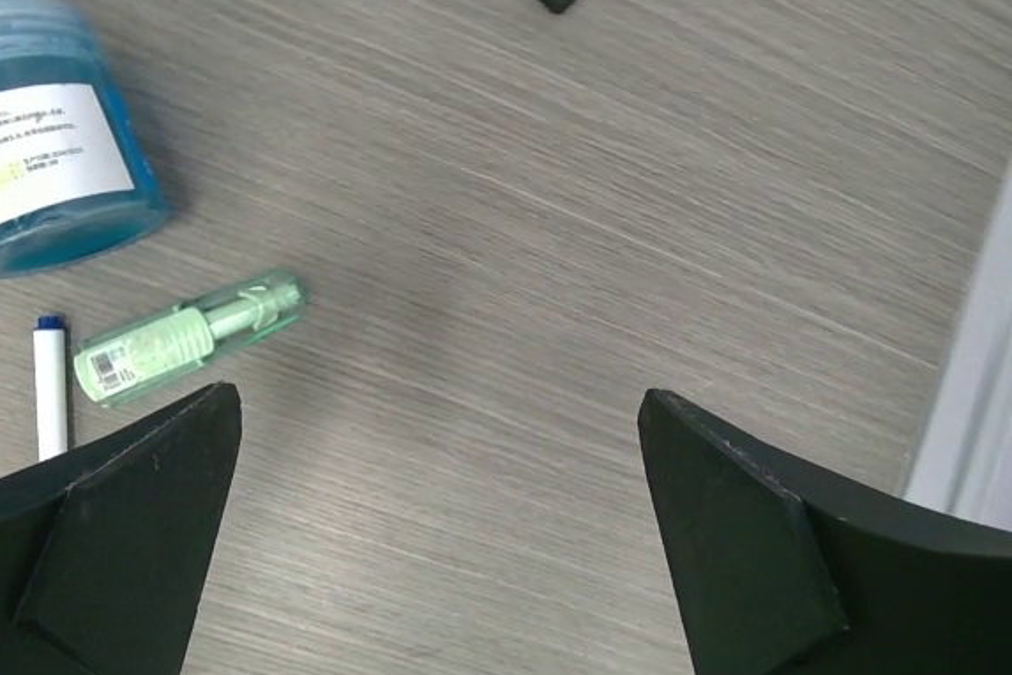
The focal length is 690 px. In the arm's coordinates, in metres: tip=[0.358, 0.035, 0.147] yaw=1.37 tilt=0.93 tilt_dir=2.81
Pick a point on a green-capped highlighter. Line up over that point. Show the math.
Green-capped highlighter: at (122, 363)
Spot straight below the gripper: (386, 377)
Gap right in the image ≈ -0.097 m
Gap up in the image ≈ 0.006 m
Image right, in the arm's axes = (cos(yaw), sin(yaw)) = (cos(1.37), sin(1.37)) = (0.199, 0.980)
Image up, in the arm's axes = (-sin(yaw), cos(yaw)) = (-0.980, 0.199)
Move = gap right · image right + gap up · image up = -0.097 · (0.199, 0.980) + 0.006 · (-0.980, 0.199) = (-0.025, -0.094) m
New position = tip + move = (0.358, 0.035) + (-0.025, -0.094) = (0.333, -0.059) m
Length of the move = √((-0.025)² + (-0.094)²) = 0.097 m
Lined up before moving (within 0.02 m)? 0.097 ≥ 0.02, so no
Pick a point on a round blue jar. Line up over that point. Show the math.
Round blue jar: at (32, 166)
Spot straight below the gripper: (386, 377)
Gap right in the image ≈ -0.111 m
Gap up in the image ≈ 0.064 m
Image right, in the arm's axes = (cos(yaw), sin(yaw)) = (cos(1.37), sin(1.37)) = (0.199, 0.980)
Image up, in the arm's axes = (-sin(yaw), cos(yaw)) = (-0.980, 0.199)
Move = gap right · image right + gap up · image up = -0.111 · (0.199, 0.980) + 0.064 · (-0.980, 0.199) = (-0.085, -0.096) m
New position = tip + move = (0.358, 0.035) + (-0.085, -0.096) = (0.273, -0.061) m
Length of the move = √((-0.085)² + (-0.096)²) = 0.128 m
Lined up before moving (within 0.02 m)? 0.128 ≥ 0.02, so no
